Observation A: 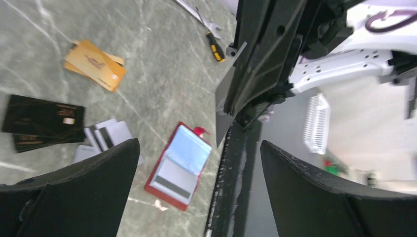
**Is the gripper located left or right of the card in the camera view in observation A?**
right

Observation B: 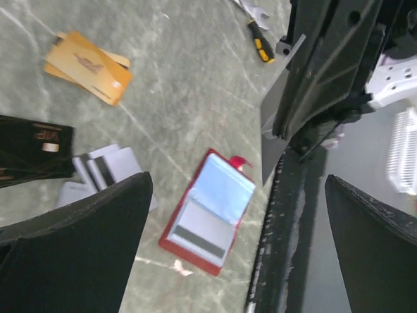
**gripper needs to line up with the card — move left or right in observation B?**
left

